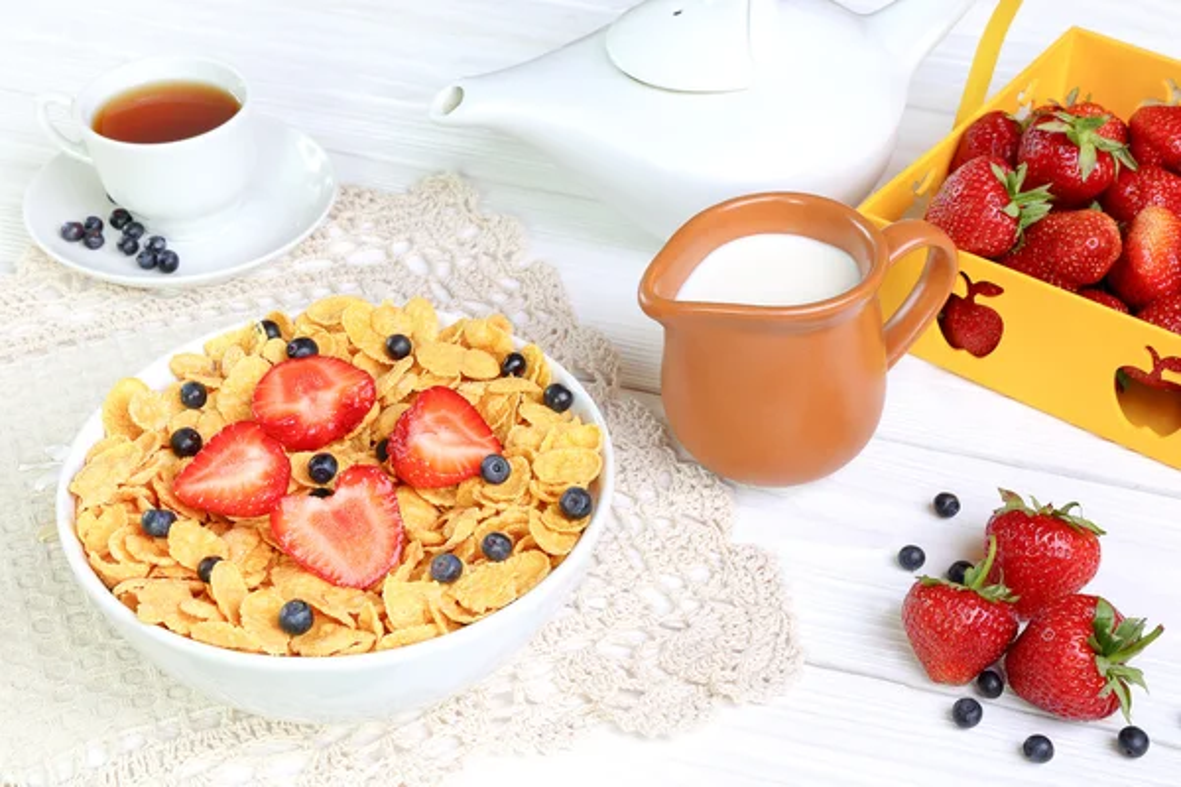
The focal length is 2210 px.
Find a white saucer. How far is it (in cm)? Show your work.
Location: (205, 252)
Edges: (32, 233), (335, 197)
Size in pixels = sqrt((335 - 32)^2 + (233 - 197)^2) = 305 px
Actual size ≈ 13.5 cm
Distance = focal length * actual size / size in pixels = 2210 * 13.5 / 305 = 97.8 cm
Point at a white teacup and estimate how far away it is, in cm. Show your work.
Location: (164, 164)
Edges: (38, 99), (248, 180)
Size in pixels = sqrt((248 - 38)^2 + (180 - 99)^2) = 225 px
Actual size ≈ 9.6 cm
Distance = focal length * actual size / size in pixels = 2210 * 9.6 / 225 = 94.3 cm
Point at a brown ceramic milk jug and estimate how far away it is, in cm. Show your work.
Location: (786, 351)
Edges: (687, 449), (904, 221)
Size in pixels = sqrt((904 - 687)^2 + (449 - 221)^2) = 315 px
Actual size ≈ 11.5 cm
Distance = focal length * actual size / size in pixels = 2210 * 11.5 / 315 = 80.7 cm
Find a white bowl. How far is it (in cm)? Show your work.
Location: (337, 673)
Edges: (93, 603), (550, 618)
Size in pixels = sqrt((550 - 93)^2 + (618 - 603)^2) = 457 px
Actual size ≈ 14.6 cm
Distance = focal length * actual size / size in pixels = 2210 * 14.6 / 457 = 70.6 cm
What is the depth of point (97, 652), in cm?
77.6
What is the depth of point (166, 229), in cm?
95.6
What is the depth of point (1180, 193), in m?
0.894
